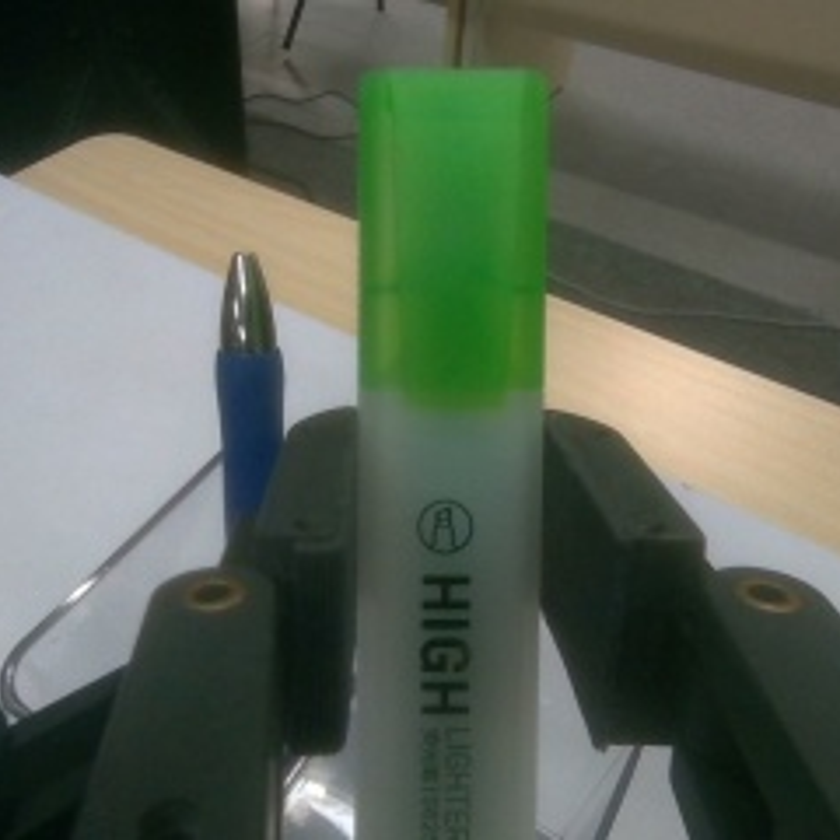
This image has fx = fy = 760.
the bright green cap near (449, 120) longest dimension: 3 cm
